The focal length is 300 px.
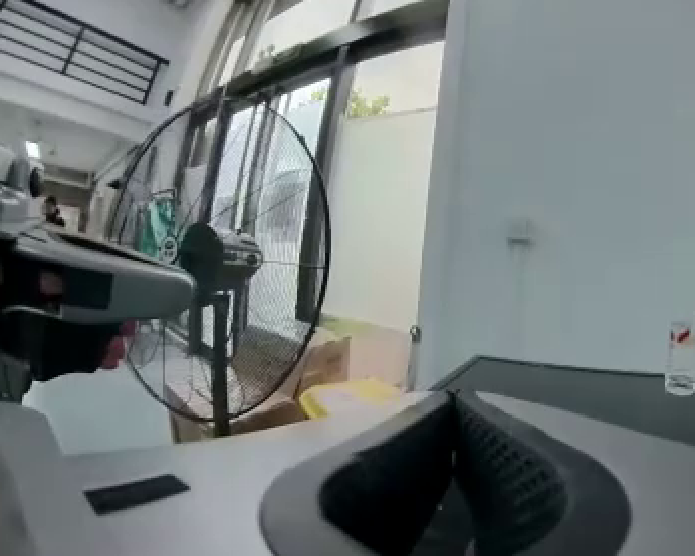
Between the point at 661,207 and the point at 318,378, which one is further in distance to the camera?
the point at 318,378

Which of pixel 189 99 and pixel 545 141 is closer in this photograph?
pixel 545 141

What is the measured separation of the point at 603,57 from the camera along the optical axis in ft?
2.308

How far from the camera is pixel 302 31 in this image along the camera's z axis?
7.922ft

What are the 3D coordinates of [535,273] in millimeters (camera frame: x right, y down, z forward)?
(653, 0, 937)

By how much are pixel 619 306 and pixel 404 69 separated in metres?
1.856

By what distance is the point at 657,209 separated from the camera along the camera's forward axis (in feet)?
2.091

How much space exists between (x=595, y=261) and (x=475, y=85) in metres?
0.914

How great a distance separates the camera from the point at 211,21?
3.392 meters

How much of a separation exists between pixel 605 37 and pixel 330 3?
2495mm

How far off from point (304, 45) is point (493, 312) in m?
2.554

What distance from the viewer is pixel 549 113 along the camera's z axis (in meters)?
0.875

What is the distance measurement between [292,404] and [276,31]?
11.215ft

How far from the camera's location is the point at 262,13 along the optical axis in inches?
116.35

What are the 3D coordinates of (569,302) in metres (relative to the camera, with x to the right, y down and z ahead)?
(0.742, 0.106, 0.857)

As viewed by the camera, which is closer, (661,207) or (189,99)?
(661,207)

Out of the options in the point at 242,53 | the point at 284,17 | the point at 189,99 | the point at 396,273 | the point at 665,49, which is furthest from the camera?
the point at 189,99

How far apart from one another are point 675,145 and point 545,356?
3.009 feet

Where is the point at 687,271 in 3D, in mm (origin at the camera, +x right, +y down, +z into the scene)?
(1064, 22, 579)

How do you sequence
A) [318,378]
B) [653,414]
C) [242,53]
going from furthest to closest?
[242,53] → [318,378] → [653,414]

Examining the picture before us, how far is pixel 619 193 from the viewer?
0.724m

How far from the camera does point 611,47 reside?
2.213 ft

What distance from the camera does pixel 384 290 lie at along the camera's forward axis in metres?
1.740
